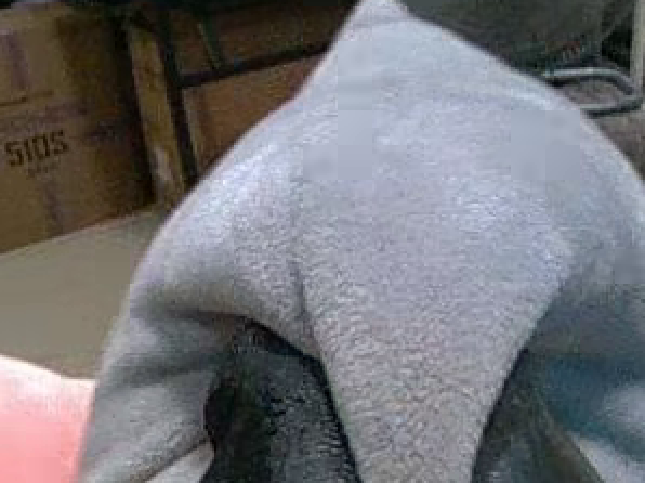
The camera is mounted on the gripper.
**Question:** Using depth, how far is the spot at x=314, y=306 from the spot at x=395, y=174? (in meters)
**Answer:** 0.015 meters

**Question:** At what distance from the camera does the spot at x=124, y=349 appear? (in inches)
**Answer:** That's 4.8 inches.

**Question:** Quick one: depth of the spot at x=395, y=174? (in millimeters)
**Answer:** Close to 78 millimeters.

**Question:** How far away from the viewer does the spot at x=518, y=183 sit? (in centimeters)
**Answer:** 7.9 centimeters.

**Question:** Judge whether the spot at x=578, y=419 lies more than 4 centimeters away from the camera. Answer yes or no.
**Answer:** yes

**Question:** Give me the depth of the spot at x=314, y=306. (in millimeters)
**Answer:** It's roughly 71 millimeters from the lens.

